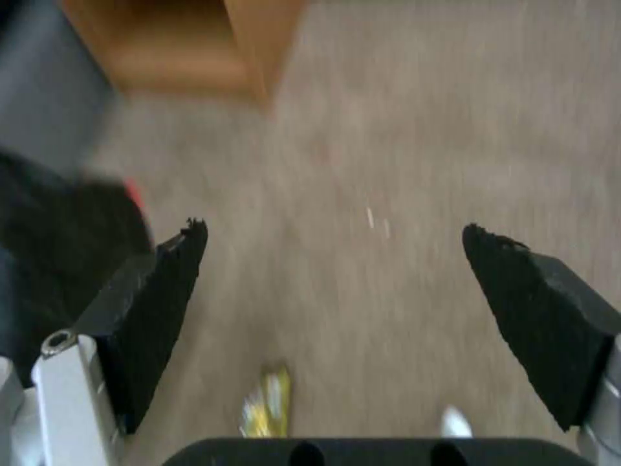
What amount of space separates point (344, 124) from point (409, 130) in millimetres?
120

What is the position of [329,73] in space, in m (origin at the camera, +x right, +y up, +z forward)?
(0.039, 0.251, 0.658)

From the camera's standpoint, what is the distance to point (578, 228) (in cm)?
44.1

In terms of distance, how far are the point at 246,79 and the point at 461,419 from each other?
55.4 centimetres

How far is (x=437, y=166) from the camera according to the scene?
0.52 metres

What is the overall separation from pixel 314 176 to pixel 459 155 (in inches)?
9.66

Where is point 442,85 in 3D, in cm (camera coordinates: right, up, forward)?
(24.7, 20.8, 58.8)

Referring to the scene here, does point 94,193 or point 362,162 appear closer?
point 94,193

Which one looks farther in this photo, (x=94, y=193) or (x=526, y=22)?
(x=526, y=22)

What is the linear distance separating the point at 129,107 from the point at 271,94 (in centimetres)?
34.4

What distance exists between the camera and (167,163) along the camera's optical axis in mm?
641

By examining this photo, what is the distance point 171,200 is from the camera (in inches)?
23.66

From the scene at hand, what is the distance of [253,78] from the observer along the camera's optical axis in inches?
24.52

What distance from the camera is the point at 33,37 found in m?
0.60

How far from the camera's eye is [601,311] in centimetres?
7.8

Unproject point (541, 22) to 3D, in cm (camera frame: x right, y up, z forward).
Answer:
(44.2, 30.3, 60.2)

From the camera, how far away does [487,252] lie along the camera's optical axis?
0.11m

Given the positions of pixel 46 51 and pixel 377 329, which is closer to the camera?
pixel 377 329

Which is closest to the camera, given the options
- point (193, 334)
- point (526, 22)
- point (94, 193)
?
point (94, 193)

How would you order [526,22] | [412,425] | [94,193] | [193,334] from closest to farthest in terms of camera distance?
1. [94,193]
2. [412,425]
3. [193,334]
4. [526,22]

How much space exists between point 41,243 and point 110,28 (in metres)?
0.64

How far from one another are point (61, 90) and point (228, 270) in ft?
1.60

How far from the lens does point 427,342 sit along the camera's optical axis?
42.2 cm
